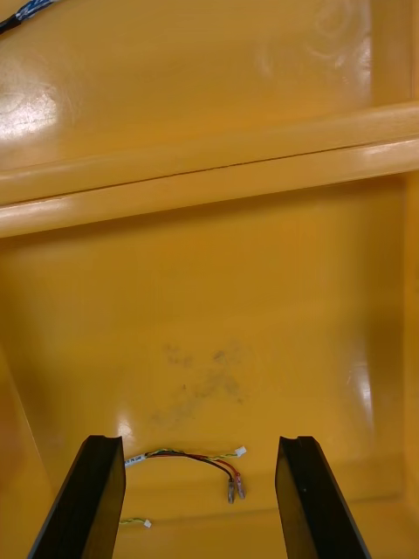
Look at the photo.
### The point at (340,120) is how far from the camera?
The camera is 0.155 metres from the point at (340,120).

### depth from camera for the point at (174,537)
Somewhere near 0.295 metres.

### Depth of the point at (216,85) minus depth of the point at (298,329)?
Just about -0.043 metres.

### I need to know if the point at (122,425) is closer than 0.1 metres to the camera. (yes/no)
no

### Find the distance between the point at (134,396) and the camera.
Its depth is about 0.267 metres.

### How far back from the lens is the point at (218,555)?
Roughly 0.279 metres.

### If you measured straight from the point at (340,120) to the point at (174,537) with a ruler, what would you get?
The distance is about 0.338 metres.

